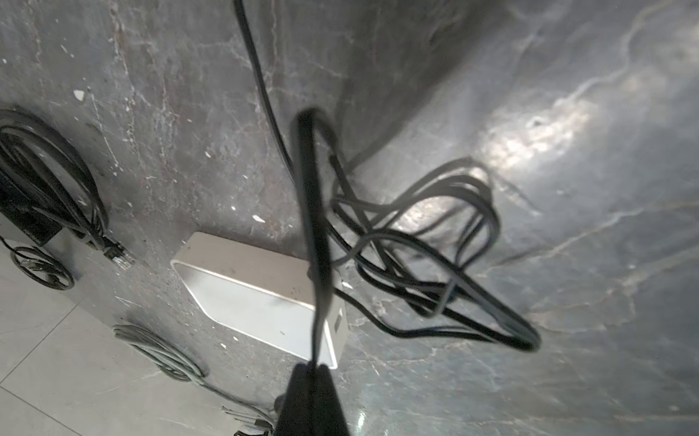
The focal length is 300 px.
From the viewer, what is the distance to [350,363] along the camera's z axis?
232 millimetres

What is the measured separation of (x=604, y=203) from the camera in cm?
9.0

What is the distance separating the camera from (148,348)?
45.3 centimetres

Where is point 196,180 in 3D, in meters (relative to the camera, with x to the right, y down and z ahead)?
(-0.079, -0.018, 0.147)

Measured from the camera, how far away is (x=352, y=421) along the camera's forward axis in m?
0.07

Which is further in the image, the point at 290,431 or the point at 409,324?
the point at 409,324

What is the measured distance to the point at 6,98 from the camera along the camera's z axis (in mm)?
156

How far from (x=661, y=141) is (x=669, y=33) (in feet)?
0.07

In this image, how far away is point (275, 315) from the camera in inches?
6.53

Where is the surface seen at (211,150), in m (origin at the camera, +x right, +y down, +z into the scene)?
(-0.062, -0.028, 0.127)

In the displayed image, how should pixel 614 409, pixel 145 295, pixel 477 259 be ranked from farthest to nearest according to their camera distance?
pixel 145 295, pixel 614 409, pixel 477 259

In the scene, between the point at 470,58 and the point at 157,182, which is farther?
the point at 157,182

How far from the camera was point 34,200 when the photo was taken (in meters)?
0.23

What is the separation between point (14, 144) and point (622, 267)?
0.32 metres

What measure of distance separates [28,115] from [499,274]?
0.867 feet

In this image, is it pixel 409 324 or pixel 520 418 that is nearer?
pixel 409 324

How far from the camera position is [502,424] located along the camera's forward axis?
0.672 ft

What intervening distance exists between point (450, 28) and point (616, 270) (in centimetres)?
8.5

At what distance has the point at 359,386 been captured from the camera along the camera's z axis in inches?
10.22

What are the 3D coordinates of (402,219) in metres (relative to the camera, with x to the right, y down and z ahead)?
(0.019, 0.000, 0.118)

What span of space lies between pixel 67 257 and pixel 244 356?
268mm

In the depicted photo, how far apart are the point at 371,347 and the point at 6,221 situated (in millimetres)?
346

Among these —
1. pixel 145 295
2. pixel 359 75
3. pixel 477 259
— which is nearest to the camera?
pixel 359 75
